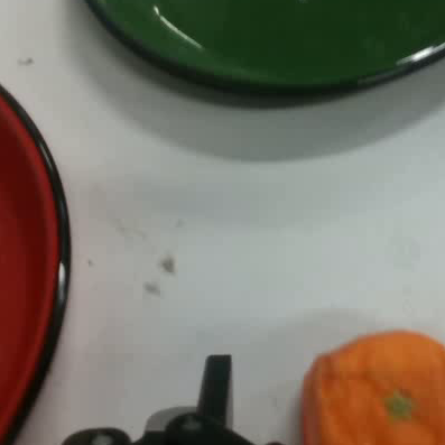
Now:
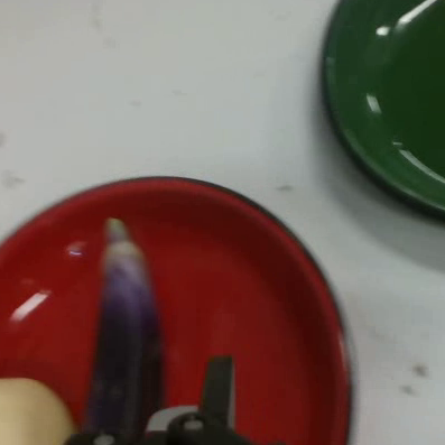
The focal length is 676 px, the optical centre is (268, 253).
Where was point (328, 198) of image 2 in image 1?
[77, 73]
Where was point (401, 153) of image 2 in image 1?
[161, 19]
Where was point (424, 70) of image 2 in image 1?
out of view
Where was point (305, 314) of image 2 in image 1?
[25, 198]
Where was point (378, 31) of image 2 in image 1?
out of view
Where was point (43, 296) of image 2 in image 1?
out of view
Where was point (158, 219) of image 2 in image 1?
out of view
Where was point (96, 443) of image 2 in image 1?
on the gripper
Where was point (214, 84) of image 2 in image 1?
out of view
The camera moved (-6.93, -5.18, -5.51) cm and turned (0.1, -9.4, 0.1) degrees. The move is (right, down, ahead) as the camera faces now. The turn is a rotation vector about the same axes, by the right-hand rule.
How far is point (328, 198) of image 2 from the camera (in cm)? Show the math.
Same point in image 1: (77, 73)
Lens distortion: small
With the camera's turn undone = (77, 73) rotated by (-0.1, 9.4, -0.1) degrees = (192, 80)
Parallax in x = 192 - 328 = -136 px
Pixels from centre = 192 - 268 = -76 px
Depth = (focal length · move right - pixels from centre · move ahead) / parallax = (676 · (-6.93) - (-76) · (-5.51)) / (-136) = (-4684.68 - 418.76) / (-136) = -5103.44 / (-136) = 37.5 cm
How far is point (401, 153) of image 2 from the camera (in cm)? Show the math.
Same point in image 1: (161, 19)
Lens distortion: small
With the camera's turn undone = (161, 19) rotated by (-0.1, 9.4, -0.1) degrees = (272, 23)
Parallax in y = 23 - 153 = -130 px
Pixels from centre = 23 - 253 = -230 px
Depth = (focal length · move down - pixels from centre · move ahead) / parallax = (676 · (-5.18) - (-230) · (-5.51)) / (-130) = (-3501.68 - 1267.3) / (-130) = -4768.98 / (-130) = 36.7 cm
